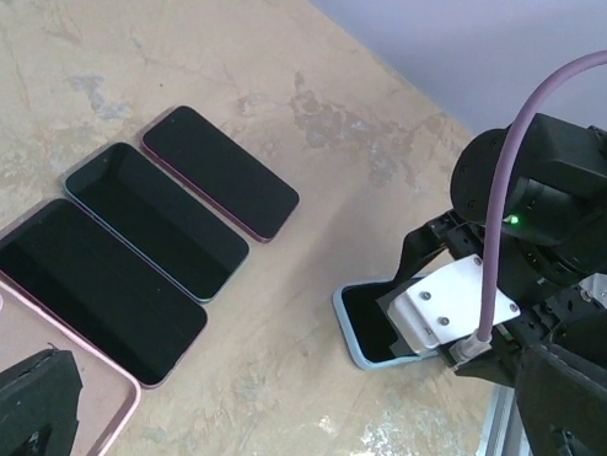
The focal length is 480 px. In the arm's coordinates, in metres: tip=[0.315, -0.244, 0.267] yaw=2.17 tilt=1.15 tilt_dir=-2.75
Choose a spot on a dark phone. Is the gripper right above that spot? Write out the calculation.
Dark phone: at (60, 257)
Spot straight below the gripper: below the picture
Gap right in the picture ≈ -0.072 m
Gap up in the picture ≈ 0.143 m
Picture right, in the arm's axes = (cos(yaw), sin(yaw)) = (cos(2.17), sin(2.17)) = (-0.564, 0.826)
Picture up, in the arm's axes = (-sin(yaw), cos(yaw)) = (-0.826, -0.564)
Move = gap right × picture right + gap up × picture up = -0.072 × (-0.564, 0.826) + 0.143 × (-0.826, -0.564) = (-0.078, -0.140) m
Target = tip + move = (0.315, -0.244) + (-0.078, -0.140) = (0.237, -0.384) m
Distance to move = √((-0.078)² + (-0.140)²) = 0.160 m
Lined up (within 0.02 m)? 0.160 ≥ 0.02, so no
